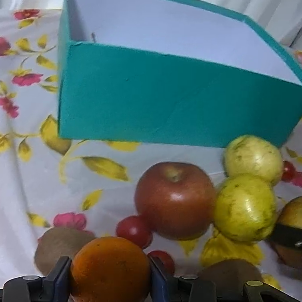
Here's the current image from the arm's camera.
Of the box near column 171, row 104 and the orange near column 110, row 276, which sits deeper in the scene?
the box
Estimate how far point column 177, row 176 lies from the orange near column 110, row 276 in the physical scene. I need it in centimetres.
about 12.6 cm
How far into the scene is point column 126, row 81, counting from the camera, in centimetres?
about 25.3 cm
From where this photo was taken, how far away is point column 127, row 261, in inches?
about 4.7 in
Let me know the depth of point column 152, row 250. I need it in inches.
about 9.2 in
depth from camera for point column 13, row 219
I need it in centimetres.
about 21.5 cm
